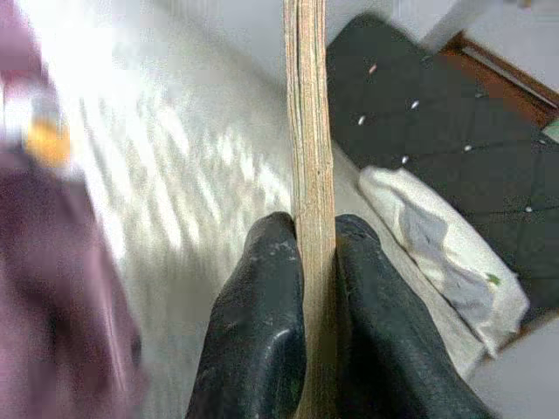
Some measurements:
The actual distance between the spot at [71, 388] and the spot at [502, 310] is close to 101 cm.
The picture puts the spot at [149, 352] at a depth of 23 cm.
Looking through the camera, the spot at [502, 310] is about 91 cm away.
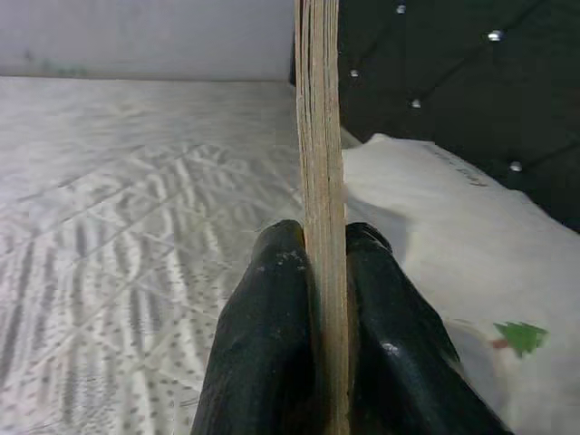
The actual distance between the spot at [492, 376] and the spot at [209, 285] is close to 39 cm.
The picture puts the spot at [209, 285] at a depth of 56 cm.
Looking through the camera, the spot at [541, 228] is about 51 cm away.
